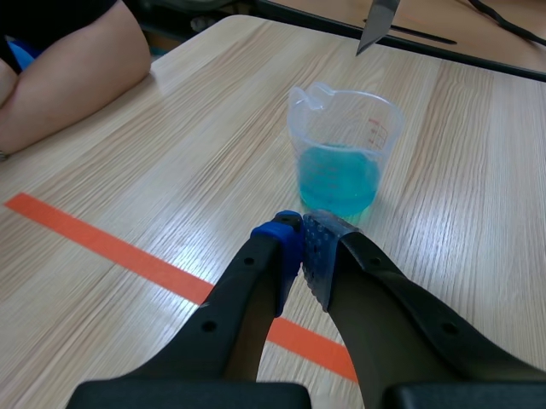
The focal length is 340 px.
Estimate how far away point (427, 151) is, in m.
0.39
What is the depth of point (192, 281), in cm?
27.3
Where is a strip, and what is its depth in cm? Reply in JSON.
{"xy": [288, 336], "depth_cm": 24.6}
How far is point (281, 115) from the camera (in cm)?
43.5
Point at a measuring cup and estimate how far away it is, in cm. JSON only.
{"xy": [344, 131], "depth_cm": 32.9}
